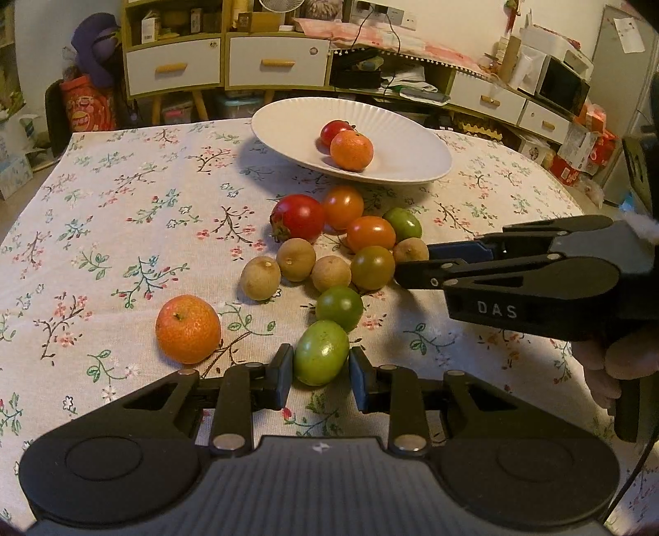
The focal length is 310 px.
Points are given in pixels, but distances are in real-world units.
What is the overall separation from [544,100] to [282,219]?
5.634ft

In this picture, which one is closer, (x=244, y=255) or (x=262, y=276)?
(x=262, y=276)

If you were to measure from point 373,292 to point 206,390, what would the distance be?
0.135m

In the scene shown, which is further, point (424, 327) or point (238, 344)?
point (424, 327)

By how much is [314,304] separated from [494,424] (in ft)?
0.462

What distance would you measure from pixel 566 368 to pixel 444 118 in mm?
1268

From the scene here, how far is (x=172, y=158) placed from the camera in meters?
0.286

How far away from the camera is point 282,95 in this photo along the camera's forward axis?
1022 millimetres

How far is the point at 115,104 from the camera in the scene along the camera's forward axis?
0.910m

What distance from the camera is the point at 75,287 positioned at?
0.558 feet

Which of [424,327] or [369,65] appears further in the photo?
[369,65]

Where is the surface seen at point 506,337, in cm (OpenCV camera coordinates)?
(13.2, 3.9, 18.6)

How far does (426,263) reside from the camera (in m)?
0.171

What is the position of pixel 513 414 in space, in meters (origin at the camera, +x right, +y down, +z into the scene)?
(0.050, 0.034, 0.062)

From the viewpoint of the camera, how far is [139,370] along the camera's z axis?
14.6 cm

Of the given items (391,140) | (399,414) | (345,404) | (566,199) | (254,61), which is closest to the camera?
(399,414)

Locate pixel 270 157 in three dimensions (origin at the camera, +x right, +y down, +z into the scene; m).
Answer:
(-0.052, -0.129, 0.297)

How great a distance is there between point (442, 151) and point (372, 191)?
0.102 m

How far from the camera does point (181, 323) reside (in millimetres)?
141

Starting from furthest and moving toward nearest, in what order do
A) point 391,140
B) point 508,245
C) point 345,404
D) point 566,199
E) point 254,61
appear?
point 254,61
point 566,199
point 391,140
point 508,245
point 345,404

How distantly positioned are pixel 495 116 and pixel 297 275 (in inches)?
58.76

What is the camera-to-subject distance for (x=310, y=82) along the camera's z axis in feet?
3.164

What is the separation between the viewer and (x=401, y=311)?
195mm
